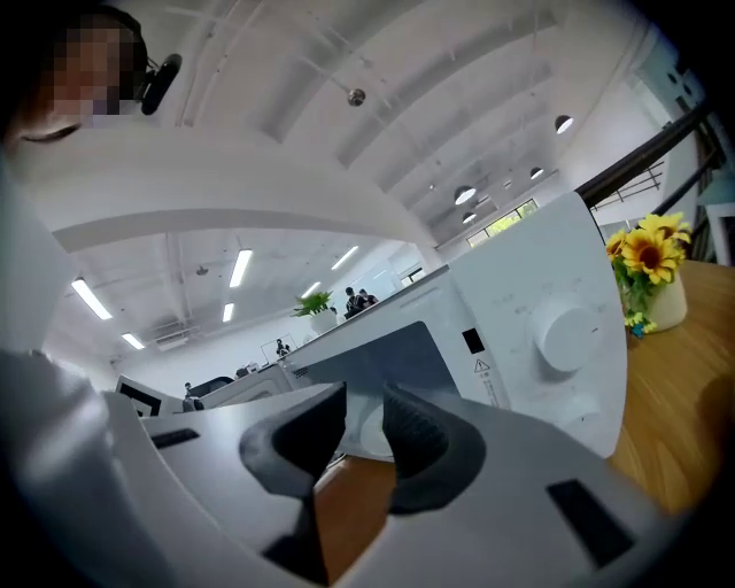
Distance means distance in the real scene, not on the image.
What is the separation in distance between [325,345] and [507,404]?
222 mm

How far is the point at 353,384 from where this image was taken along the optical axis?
1.375 feet

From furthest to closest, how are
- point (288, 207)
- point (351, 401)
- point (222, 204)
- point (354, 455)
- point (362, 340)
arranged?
point (288, 207), point (222, 204), point (351, 401), point (354, 455), point (362, 340)

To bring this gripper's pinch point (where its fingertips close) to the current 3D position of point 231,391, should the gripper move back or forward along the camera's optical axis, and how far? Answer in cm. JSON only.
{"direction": "forward", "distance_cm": 12.5}

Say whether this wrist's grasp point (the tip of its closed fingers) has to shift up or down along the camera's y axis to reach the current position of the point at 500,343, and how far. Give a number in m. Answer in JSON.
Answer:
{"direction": "up", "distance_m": 0.023}

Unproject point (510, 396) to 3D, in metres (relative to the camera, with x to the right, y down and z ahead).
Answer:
(0.110, 0.074, 0.098)

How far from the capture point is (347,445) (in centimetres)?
28.6

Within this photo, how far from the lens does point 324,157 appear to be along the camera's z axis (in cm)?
245.1

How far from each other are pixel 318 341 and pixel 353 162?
3620 mm

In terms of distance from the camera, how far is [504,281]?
87mm

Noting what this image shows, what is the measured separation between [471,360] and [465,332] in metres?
0.03

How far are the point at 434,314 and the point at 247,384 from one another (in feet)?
1.05

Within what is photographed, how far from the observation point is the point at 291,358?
29.7 cm

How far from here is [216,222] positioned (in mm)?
1013

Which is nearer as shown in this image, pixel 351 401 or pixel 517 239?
pixel 517 239

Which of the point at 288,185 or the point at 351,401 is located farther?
the point at 288,185

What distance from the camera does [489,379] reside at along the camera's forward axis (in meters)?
0.13

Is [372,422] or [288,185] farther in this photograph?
[288,185]

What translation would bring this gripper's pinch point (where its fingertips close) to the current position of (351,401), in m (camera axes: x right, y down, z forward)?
(-0.027, 0.203, 0.291)

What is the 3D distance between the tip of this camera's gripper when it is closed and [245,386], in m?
0.27

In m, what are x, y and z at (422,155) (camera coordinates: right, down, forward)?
(1.280, -3.257, 3.158)

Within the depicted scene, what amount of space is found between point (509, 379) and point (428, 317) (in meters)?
0.08

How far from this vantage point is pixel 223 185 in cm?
100.8

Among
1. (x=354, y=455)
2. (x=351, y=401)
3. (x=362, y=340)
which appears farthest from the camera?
(x=351, y=401)

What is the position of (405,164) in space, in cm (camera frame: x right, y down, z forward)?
(94.1, -313.1, 338.2)

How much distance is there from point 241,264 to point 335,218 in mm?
1951

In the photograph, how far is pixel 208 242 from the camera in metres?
2.62
